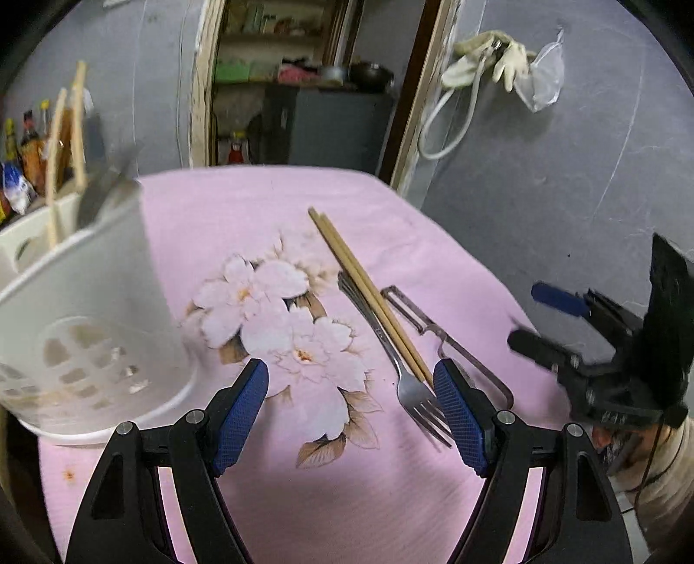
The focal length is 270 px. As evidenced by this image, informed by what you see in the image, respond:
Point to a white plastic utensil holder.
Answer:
(100, 313)

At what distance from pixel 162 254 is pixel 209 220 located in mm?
71

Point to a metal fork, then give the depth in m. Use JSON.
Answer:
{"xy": [399, 372], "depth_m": 0.187}

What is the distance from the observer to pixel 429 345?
0.206 m

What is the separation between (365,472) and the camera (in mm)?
129

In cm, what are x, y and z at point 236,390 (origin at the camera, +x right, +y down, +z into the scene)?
(-4.1, 3.6, 8.8)

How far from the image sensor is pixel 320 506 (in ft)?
0.356

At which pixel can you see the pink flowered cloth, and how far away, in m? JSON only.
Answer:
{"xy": [269, 226], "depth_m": 0.276}

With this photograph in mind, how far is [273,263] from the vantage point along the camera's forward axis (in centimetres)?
23.7

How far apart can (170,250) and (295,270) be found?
5.26 inches

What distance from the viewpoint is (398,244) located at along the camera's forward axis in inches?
11.92

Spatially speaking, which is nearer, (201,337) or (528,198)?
(201,337)

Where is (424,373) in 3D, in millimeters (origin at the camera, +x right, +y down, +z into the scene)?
(56, 60, 186)

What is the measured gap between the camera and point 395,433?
15.3cm

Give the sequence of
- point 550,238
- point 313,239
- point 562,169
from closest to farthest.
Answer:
point 313,239 < point 562,169 < point 550,238

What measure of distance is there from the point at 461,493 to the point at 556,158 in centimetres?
78.5

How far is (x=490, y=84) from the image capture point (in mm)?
574

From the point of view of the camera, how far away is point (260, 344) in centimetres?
17.5

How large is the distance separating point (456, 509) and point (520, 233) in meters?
0.777

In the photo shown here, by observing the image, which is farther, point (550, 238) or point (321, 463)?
point (550, 238)
